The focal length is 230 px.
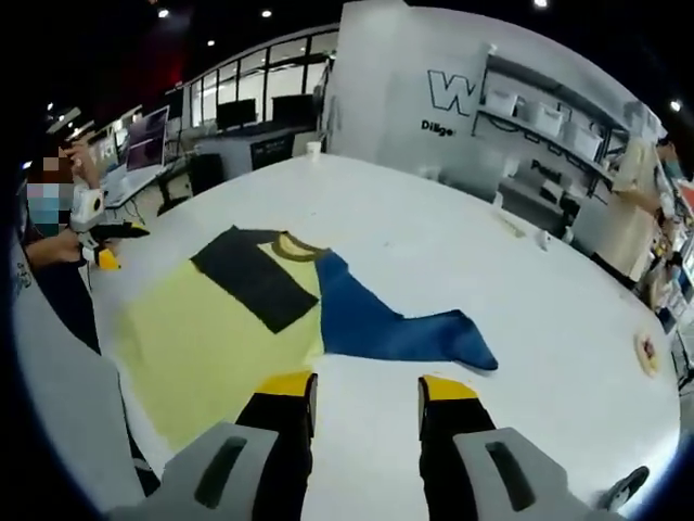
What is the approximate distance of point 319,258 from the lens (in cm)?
44.5

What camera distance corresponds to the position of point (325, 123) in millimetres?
2268

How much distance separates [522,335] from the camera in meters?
0.338

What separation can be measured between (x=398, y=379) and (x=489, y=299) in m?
0.262

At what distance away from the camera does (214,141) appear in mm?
2011

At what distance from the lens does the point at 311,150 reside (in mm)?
1002

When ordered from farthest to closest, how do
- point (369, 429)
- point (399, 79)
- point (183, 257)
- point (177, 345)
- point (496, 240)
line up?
point (399, 79), point (496, 240), point (183, 257), point (177, 345), point (369, 429)

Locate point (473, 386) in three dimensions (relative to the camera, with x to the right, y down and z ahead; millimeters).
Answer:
(164, 165, 269)

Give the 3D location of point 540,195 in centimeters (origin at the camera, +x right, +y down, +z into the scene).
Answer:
(167.1, -69.5, 153.4)

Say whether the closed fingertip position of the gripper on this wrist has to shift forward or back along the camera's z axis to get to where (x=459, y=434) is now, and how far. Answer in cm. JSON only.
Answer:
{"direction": "back", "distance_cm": 7.4}

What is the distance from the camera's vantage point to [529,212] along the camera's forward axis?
1.519 m

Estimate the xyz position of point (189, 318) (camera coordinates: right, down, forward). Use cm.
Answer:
(-28.5, 7.9, 30.5)

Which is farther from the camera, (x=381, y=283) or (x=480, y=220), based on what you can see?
(x=480, y=220)

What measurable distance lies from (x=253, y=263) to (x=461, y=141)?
8.384ft

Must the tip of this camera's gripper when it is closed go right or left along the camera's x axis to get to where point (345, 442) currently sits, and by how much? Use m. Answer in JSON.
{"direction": "left", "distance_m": 0.026}

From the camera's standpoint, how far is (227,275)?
1.266ft

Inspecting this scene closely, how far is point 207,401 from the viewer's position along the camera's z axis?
0.707 feet

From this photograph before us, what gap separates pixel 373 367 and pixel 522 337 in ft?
0.943

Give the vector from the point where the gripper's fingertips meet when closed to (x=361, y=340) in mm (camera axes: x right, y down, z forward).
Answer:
(-7, 43, 191)

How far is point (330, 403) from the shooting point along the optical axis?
24.7 centimetres

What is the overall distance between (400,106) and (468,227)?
2.309 meters

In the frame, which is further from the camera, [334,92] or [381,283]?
[334,92]

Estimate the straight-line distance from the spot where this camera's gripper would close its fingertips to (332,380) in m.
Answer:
0.172

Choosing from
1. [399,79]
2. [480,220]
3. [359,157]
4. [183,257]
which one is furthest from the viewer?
[359,157]

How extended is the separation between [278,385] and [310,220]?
513 millimetres

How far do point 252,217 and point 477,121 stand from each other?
2.498 m
